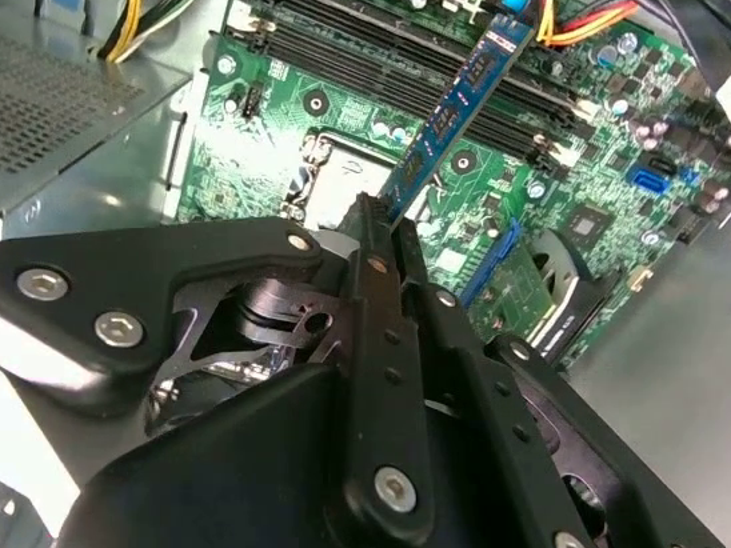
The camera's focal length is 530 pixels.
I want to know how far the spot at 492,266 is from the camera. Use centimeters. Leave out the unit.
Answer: 27.1
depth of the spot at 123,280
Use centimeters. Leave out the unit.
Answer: 8.0
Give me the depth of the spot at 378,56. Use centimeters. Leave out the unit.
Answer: 22.9
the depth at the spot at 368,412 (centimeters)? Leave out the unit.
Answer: 7.6
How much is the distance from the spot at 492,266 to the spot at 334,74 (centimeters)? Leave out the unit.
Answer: 12.2
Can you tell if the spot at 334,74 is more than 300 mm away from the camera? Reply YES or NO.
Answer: NO.
